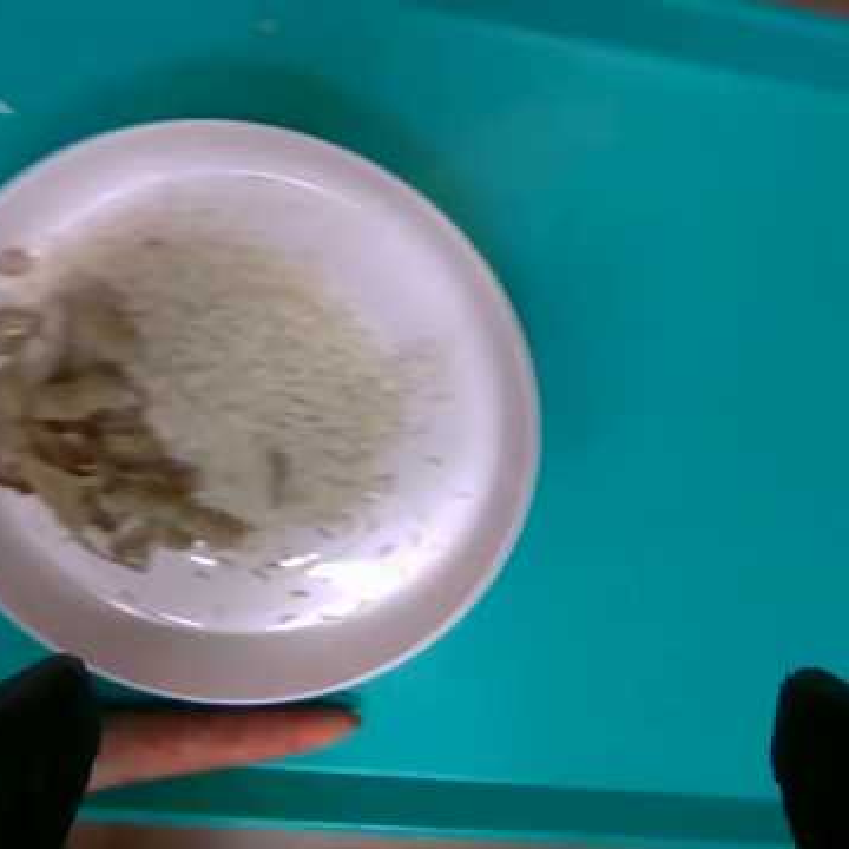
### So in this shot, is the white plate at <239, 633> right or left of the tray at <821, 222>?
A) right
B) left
B) left

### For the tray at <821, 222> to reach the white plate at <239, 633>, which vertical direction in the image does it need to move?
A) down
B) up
A) down

